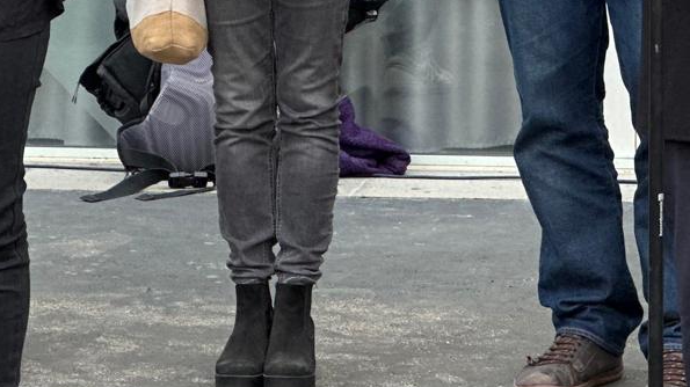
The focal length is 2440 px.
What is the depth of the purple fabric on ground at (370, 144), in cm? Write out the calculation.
Opposite edges: (345, 96), (345, 178)
Real size ≈ 25.3 cm
Size in pixels = 178 - 96 = 82 px
Distance from the camera = focal length * real size / size in pixels = 2440 * 25.3 / 82 = 752.8 cm
